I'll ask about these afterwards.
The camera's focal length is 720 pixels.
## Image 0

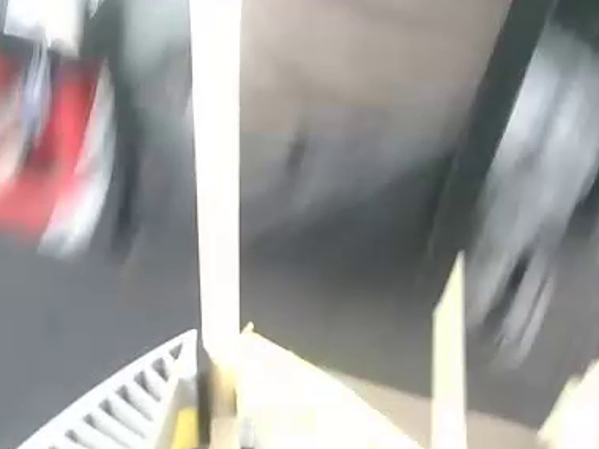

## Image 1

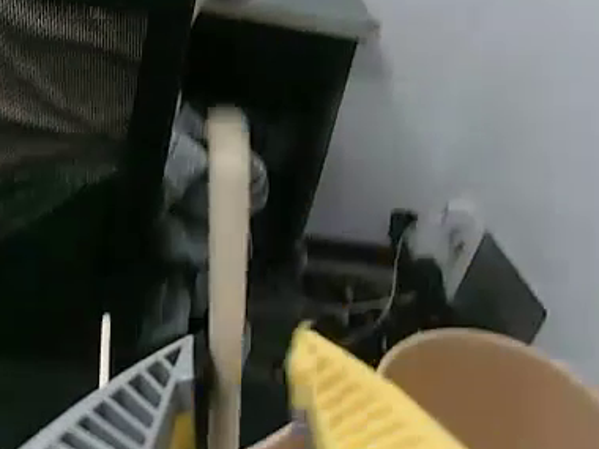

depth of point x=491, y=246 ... 56.8 inches
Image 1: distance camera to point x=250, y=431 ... 16.7 inches
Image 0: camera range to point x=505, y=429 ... 17.5 inches
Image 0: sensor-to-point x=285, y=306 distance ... 19.9 inches
